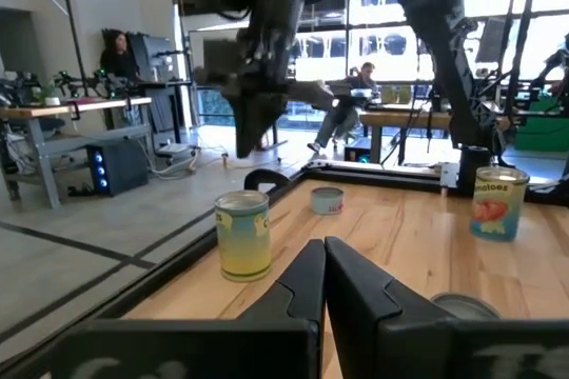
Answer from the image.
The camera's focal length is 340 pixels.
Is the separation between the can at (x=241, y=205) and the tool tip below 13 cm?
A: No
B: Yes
A
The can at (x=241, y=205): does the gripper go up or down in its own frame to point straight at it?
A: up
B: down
B
